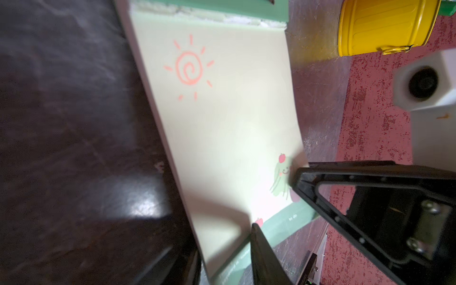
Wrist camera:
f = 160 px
Is the orange sun doodle seen at (x=189, y=68) left or right of the robot hand?
The orange sun doodle seen at (x=189, y=68)? left.

I want to know how far the orange sun doodle seen at (x=189, y=68) is from the camera. Measure in cm.
Roughly 6 centimetres.

